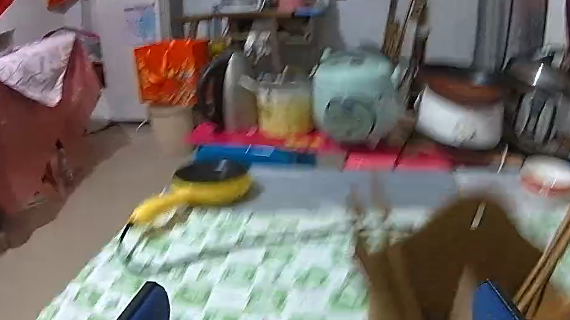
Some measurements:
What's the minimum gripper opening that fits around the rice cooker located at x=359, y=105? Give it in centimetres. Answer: 21.4
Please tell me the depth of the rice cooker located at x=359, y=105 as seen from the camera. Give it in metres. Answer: 0.837
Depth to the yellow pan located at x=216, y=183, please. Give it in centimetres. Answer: 66.1
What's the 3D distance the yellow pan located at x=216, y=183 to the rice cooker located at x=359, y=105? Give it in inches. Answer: 14.5
